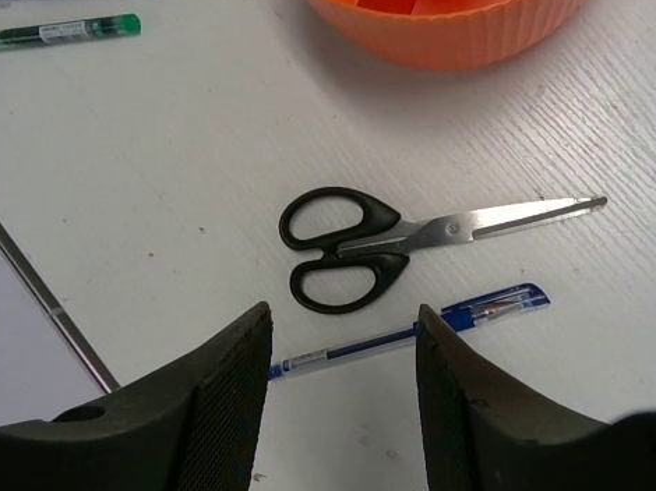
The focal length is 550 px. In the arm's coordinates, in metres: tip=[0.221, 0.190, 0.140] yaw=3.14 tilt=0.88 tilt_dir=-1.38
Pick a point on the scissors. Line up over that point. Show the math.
Scissors: at (380, 244)
Where the gripper would land: (411, 283)
Offset right in the picture: about -0.015 m
Offset up in the picture: about 0.019 m
Picture right, in the arm's axes = (cos(yaw), sin(yaw)) = (cos(3.14), sin(3.14)) = (-1.000, 0.002)
Picture up, in the arm's axes = (-sin(yaw), cos(yaw)) = (-0.002, -1.000)
Move = offset right * picture right + offset up * picture up = -0.015 * (-1.000, 0.002) + 0.019 * (-0.002, -1.000) = (0.015, -0.019) m
Goal = tip + move = (0.221, 0.190) + (0.015, -0.019) = (0.236, 0.171) m
Distance to move = sqrt(0.015^2 + (-0.019)^2) = 0.024 m
Lined up already (within 0.02 m)? 0.024 >= 0.02, so no
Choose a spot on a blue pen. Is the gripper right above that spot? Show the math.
Blue pen: at (522, 297)
Where the gripper would land: (411, 283)
Offset right in the picture: about 0.054 m
Offset up in the picture: about -0.006 m
Picture right, in the arm's axes = (cos(yaw), sin(yaw)) = (cos(3.14), sin(3.14)) = (-1.000, 0.002)
Picture up, in the arm's axes = (-sin(yaw), cos(yaw)) = (-0.002, -1.000)
Move = offset right * picture right + offset up * picture up = 0.054 * (-1.000, 0.002) + (-0.006) * (-0.002, -1.000) = (-0.054, 0.006) m
Goal = tip + move = (0.221, 0.190) + (-0.054, 0.006) = (0.167, 0.196) m
Distance to move = sqrt((-0.054)^2 + 0.006^2) = 0.054 m
Lined up (within 0.02 m)? 0.054 >= 0.02, so no
